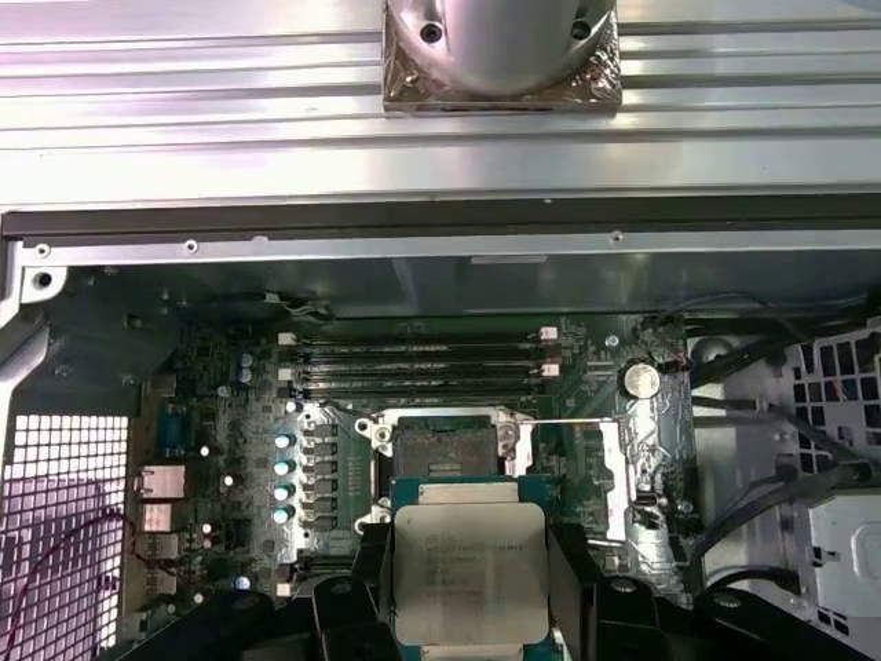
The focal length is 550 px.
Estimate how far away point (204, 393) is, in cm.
32.0
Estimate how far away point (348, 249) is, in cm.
17.6
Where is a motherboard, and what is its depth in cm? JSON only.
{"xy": [292, 423], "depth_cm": 31.6}
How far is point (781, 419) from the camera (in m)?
0.321
